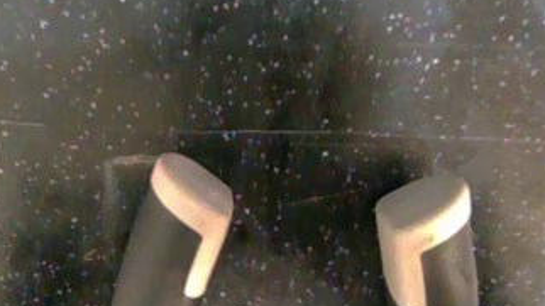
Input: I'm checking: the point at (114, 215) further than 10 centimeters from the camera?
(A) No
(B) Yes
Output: A
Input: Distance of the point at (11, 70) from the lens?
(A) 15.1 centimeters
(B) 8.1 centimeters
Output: B
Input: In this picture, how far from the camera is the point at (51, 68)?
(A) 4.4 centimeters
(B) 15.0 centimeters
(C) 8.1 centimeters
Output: C
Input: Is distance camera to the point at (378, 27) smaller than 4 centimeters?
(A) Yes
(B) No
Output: B
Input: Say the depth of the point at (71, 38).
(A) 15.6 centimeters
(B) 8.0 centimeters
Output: B
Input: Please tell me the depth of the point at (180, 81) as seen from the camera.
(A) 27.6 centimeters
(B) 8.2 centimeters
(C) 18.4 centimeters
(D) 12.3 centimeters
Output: B
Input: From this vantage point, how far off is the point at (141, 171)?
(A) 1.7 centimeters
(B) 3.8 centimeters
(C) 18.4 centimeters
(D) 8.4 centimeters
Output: D
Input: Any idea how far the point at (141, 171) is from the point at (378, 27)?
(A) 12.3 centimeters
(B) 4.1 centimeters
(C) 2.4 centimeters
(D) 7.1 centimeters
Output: B
